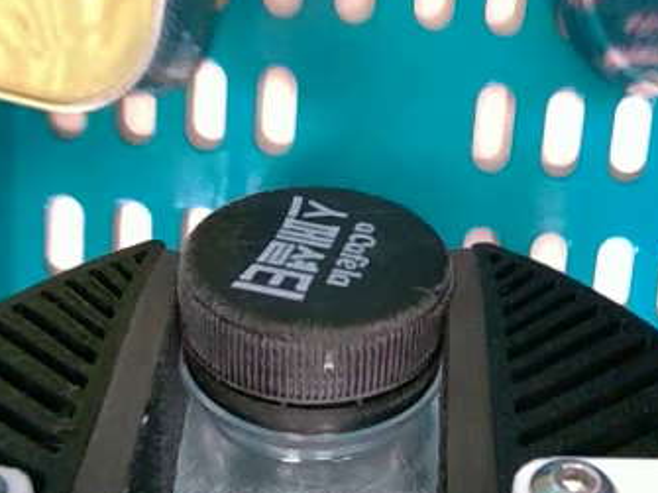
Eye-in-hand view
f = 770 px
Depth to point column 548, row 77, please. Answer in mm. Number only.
191
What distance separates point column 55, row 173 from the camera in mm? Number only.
201
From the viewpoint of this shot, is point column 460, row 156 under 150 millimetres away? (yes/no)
no
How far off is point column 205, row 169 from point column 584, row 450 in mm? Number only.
138
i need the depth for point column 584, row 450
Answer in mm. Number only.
82
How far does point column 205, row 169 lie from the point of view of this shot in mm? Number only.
199
